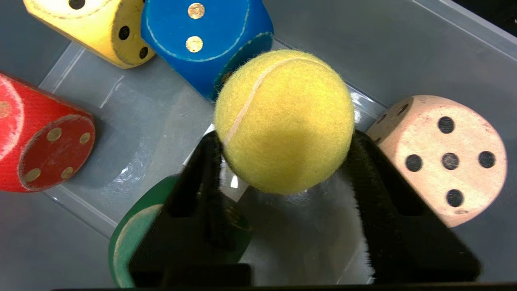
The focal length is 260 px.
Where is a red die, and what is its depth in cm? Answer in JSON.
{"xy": [47, 129], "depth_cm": 12.2}
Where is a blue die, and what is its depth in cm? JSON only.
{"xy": [207, 34], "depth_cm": 12.1}
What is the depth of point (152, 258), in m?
0.06
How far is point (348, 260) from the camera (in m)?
0.16
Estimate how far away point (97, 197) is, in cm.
16.4
